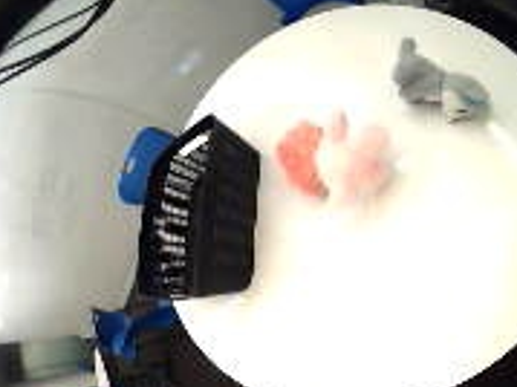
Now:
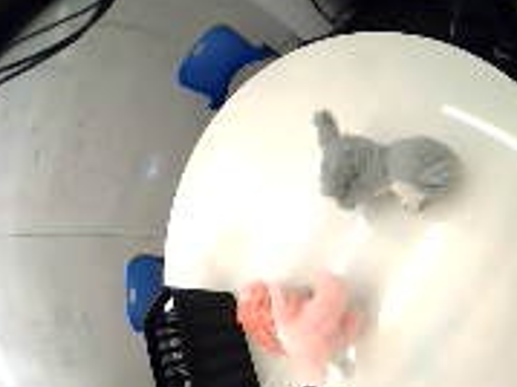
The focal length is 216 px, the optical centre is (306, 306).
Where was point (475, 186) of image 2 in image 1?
[497, 120]
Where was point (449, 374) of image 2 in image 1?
[447, 240]
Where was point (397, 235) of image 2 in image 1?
[431, 132]
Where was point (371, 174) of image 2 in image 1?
[429, 82]
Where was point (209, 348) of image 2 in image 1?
[225, 178]
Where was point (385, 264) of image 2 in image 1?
[417, 147]
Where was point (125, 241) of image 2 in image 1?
[138, 119]
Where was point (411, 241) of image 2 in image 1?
[441, 139]
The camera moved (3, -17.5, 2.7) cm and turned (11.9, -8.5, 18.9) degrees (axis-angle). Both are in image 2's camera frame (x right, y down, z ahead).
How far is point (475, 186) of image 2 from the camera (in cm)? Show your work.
Same point in image 1: (497, 120)
Lens distortion: too large to triangulate
Estimated depth ≈ 17.5 cm
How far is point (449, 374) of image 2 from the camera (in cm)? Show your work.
Same point in image 1: (447, 240)
Lens distortion: too large to triangulate
Estimated depth ≈ 21.1 cm
